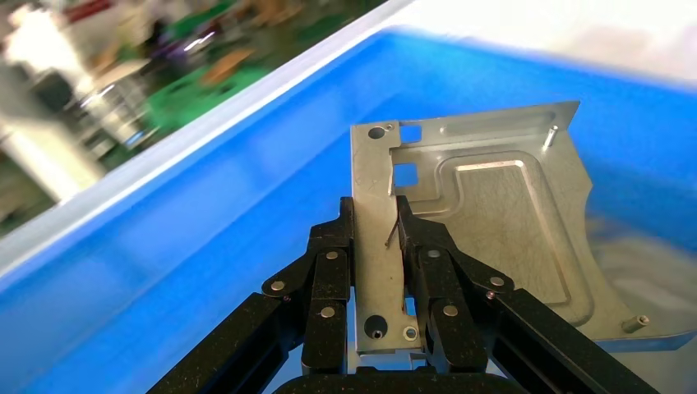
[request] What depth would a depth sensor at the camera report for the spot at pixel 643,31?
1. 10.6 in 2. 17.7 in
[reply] 2. 17.7 in
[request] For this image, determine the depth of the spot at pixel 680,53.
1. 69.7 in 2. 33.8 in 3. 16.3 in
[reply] 3. 16.3 in
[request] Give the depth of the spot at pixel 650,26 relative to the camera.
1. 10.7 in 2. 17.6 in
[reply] 2. 17.6 in
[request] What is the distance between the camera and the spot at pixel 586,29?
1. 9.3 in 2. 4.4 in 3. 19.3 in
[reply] 3. 19.3 in
